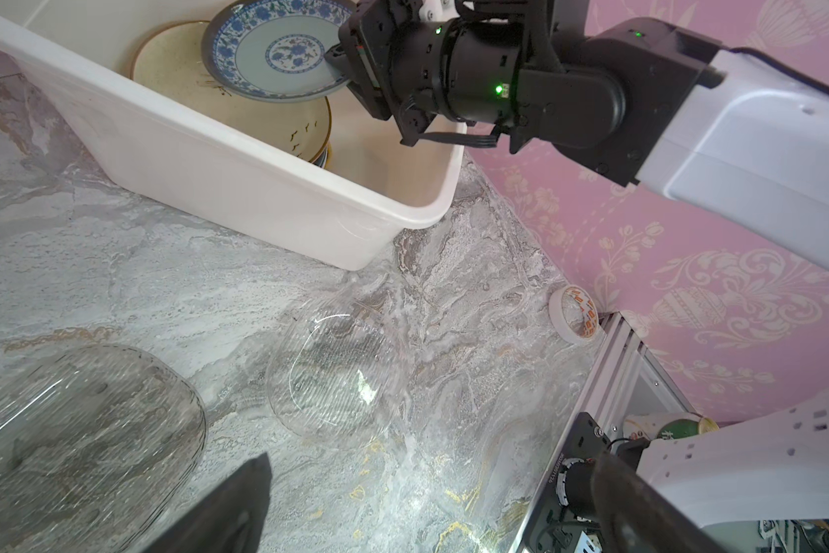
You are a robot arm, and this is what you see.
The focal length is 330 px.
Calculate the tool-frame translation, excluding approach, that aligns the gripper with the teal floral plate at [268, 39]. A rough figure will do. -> Left 15cm; up 14cm
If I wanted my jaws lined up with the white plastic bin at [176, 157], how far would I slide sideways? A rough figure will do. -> Left 19cm
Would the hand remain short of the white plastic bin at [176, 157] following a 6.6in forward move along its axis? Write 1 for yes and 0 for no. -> 1
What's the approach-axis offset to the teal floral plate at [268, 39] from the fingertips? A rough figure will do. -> 31cm
